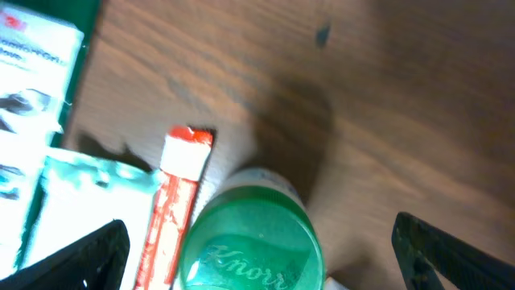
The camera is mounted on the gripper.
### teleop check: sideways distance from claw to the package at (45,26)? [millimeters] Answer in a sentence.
For the fingers to line up with the package at (45,26), the hand should shift 152 millimeters left.

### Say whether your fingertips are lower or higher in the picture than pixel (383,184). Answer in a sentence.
The fingertips are lower in the picture.

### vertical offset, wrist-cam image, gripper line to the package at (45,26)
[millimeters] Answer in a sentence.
Measured in the wrist cam image, the package at (45,26)'s vertical distance from the end effector's aim line is 70 millimeters up.

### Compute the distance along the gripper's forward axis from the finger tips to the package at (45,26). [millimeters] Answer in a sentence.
Depth-wise, along the approach, the package at (45,26) lies in front of the fingers by 131 millimeters.

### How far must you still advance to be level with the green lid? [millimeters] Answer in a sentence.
Looking down the gripper's axis, the fingertips are behind the green lid by 12 millimeters.

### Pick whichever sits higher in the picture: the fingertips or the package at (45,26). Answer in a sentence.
The package at (45,26) is higher in the picture.

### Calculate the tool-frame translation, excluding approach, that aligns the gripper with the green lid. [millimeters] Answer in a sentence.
For the TCP to aim directly at the green lid, the required in-plane correction is 1 millimeter left and 18 millimeters down.

